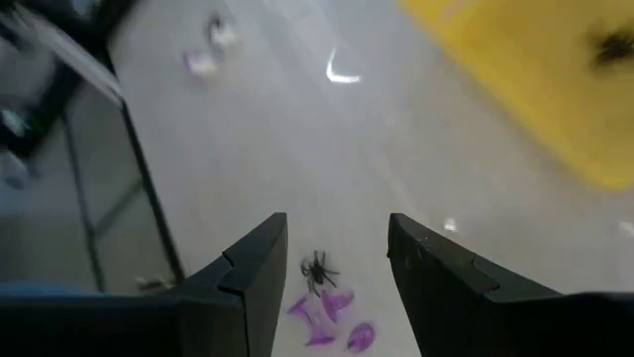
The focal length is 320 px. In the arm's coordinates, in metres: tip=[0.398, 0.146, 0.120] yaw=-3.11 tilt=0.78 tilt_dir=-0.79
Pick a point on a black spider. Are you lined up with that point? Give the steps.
Black spider: pixel (315, 272)
Where the gripper would land, going straight down: (437, 234)
Error right in the image ≈ -0.092 m
Error up in the image ≈ -0.028 m
Image right, in the arm's axes = (cos(yaw), sin(yaw)) = (cos(-3.11), sin(-3.11)) = (-1.000, -0.032)
Image up, in the arm's axes = (-sin(yaw), cos(yaw)) = (0.032, -1.000)
Move = error right × image right + error up × image up = -0.092 × (-1.000, -0.032) + (-0.028) × (0.032, -1.000) = (0.091, 0.031) m
Target = tip + move = (0.398, 0.146) + (0.091, 0.031) = (0.489, 0.177) m
Length of the move = √(0.091² + 0.031²) = 0.096 m
Lined up (within 0.02 m)? 0.096 ≥ 0.02, so no
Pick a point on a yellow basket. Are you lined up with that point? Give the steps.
Yellow basket: pixel (525, 43)
Where the gripper would land, going straight down: (437, 234)
Error right in the image ≈ 0.060 m
Error up in the image ≈ 0.114 m
Image right, in the arm's axes = (cos(yaw), sin(yaw)) = (cos(-3.11), sin(-3.11)) = (-1.000, -0.032)
Image up, in the arm's axes = (-sin(yaw), cos(yaw)) = (0.032, -1.000)
Move = error right × image right + error up × image up = 0.060 × (-1.000, -0.032) + 0.114 × (0.032, -1.000) = (-0.056, -0.116) m
Target = tip + move = (0.398, 0.146) + (-0.056, -0.116) = (0.342, 0.030) m
Length of the move = √((-0.056)² + (-0.116)²) = 0.129 m
Lined up (within 0.02 m)? 0.129 ≥ 0.02, so no
